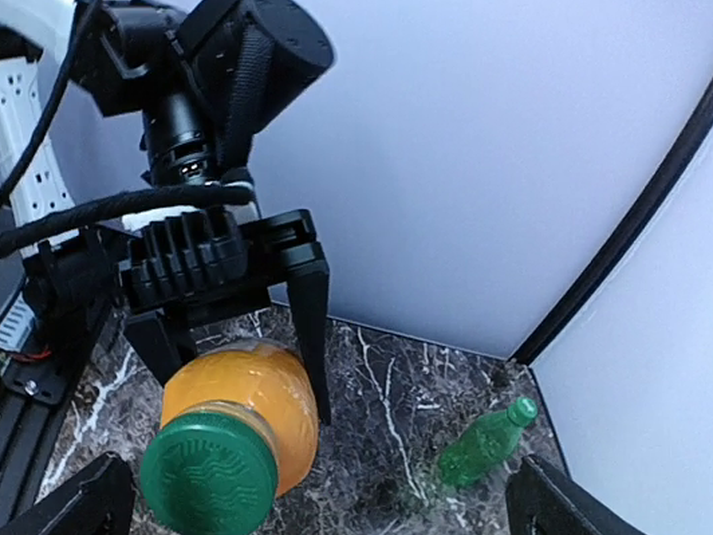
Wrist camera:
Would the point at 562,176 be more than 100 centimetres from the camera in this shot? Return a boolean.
False
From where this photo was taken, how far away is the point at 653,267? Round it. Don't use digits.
Sixty-four centimetres.
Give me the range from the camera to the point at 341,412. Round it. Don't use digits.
Fifty-seven centimetres.
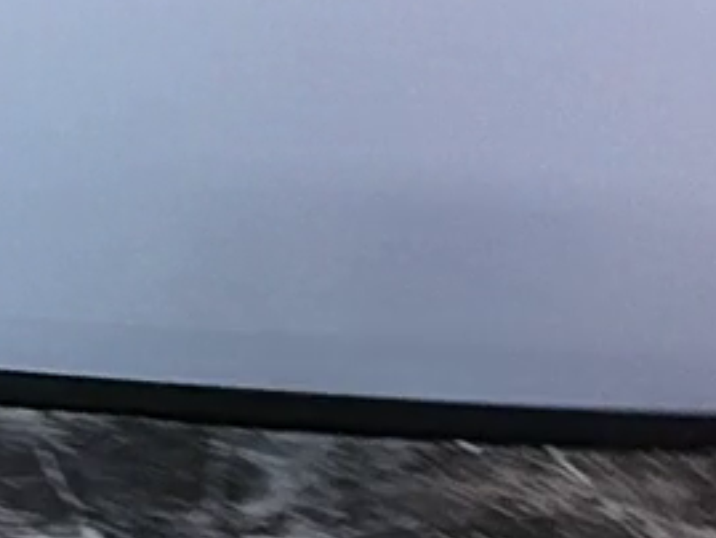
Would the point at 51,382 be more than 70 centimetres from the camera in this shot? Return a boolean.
False
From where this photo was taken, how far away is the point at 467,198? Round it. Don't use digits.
Forty centimetres.
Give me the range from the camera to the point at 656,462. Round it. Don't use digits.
Forty-seven centimetres.
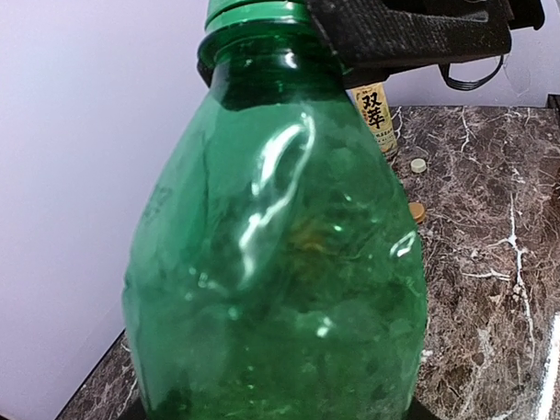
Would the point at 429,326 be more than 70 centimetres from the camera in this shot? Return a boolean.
False
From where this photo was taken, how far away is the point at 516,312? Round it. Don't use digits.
Thirty centimetres.
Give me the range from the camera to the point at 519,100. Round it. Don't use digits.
Sixty-three centimetres.
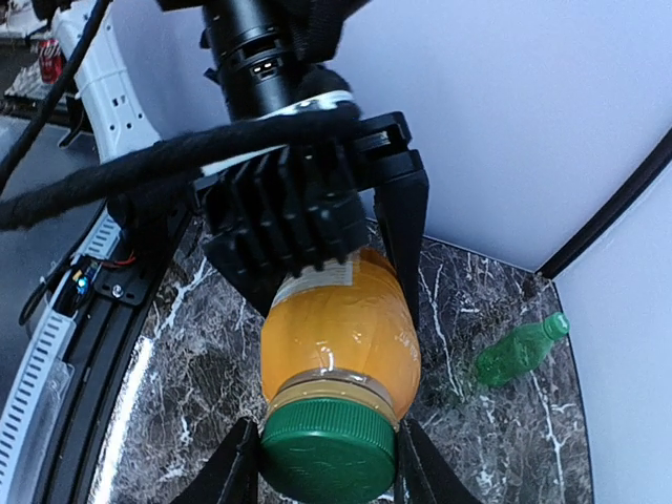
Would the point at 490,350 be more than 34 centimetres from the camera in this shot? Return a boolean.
True
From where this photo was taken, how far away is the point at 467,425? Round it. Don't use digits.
Forty-two centimetres.
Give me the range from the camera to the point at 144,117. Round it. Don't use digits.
Thirty-three centimetres.
